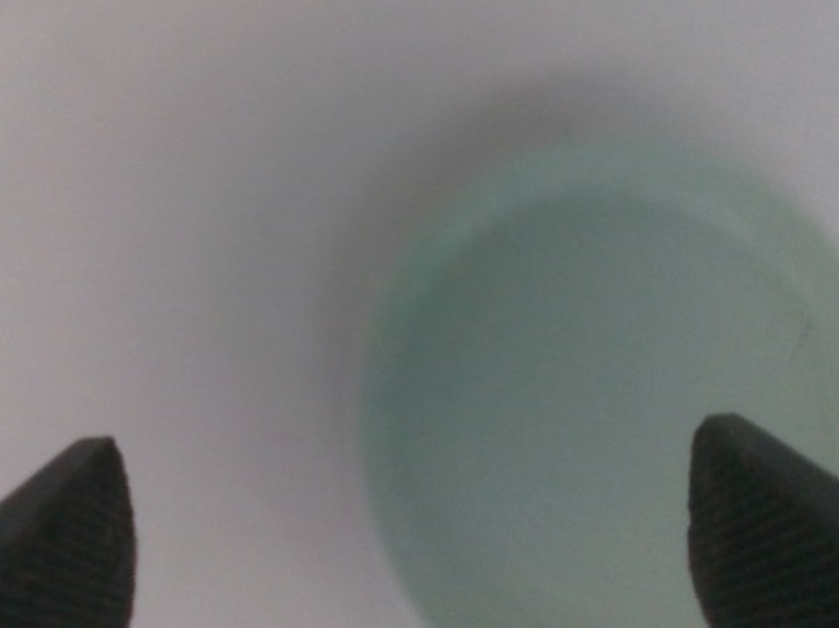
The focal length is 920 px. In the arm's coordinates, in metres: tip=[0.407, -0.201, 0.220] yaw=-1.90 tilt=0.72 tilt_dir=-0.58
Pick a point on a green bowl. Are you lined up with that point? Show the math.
Green bowl: pixel (630, 385)
Going straight down, the gripper lands at: (294, 536)
Gap right in the image ≈ 0.118 m
Gap up in the image ≈ 0.047 m
Image right, in the arm's axes = (cos(yaw), sin(yaw)) = (cos(-1.90), sin(-1.90)) = (-0.323, -0.946)
Image up, in the arm's axes = (-sin(yaw), cos(yaw)) = (0.946, -0.323)
Move = gap right × image right + gap up × image up = 0.118 × (-0.323, -0.946) + 0.047 × (0.946, -0.323) = (0.006, -0.127) m
Target = tip + move = (0.407, -0.201) + (0.006, -0.127) = (0.413, -0.328) m
Distance to move = √(0.006² + (-0.127)²) = 0.127 m
Lined up (within 0.02 m)? 0.127 ≥ 0.02, so no
